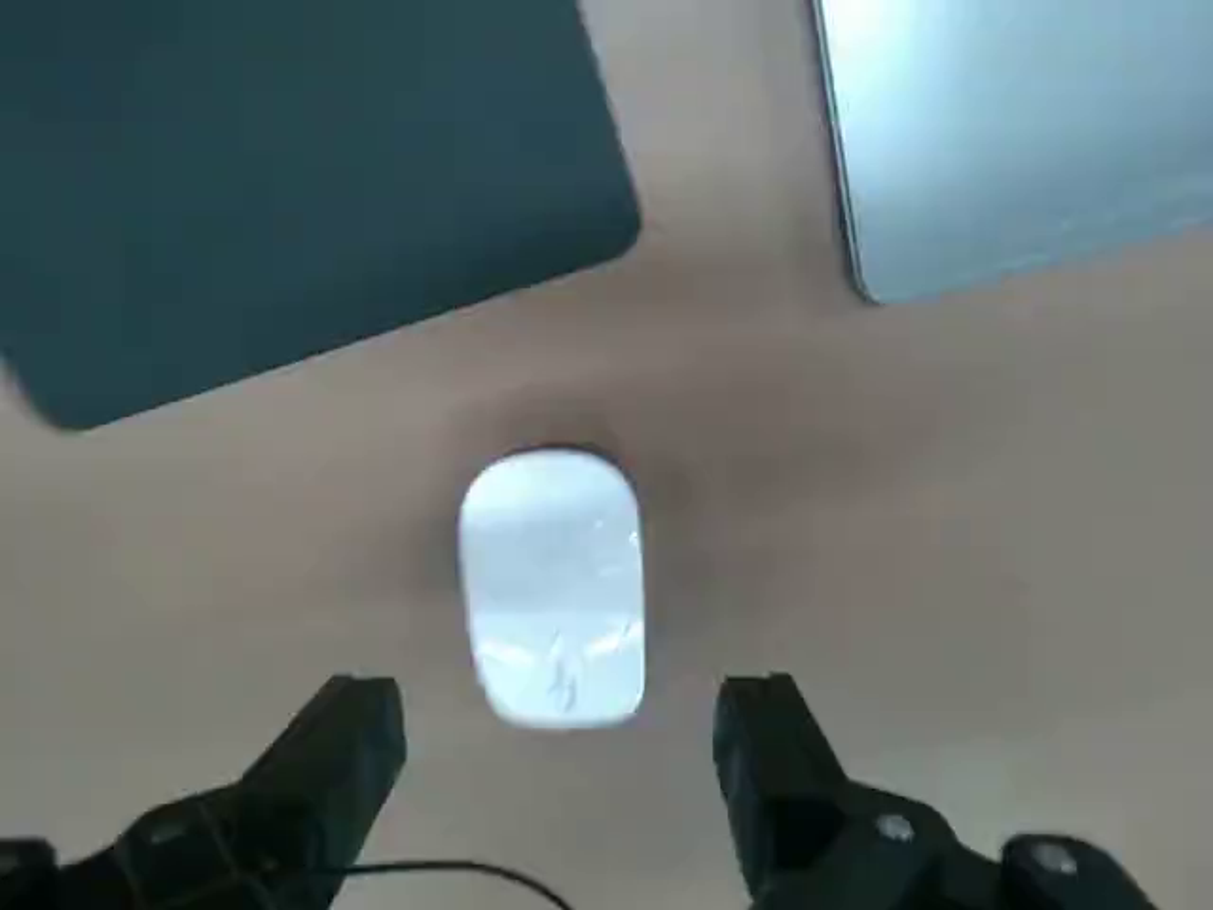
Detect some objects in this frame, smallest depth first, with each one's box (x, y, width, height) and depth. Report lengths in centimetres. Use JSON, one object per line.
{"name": "silver laptop", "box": [813, 0, 400, 303], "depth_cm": 19.1}
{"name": "dark mouse pad", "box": [0, 0, 639, 428], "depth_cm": 21.0}
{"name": "white computer mouse", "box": [459, 449, 185, 279], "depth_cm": 23.1}

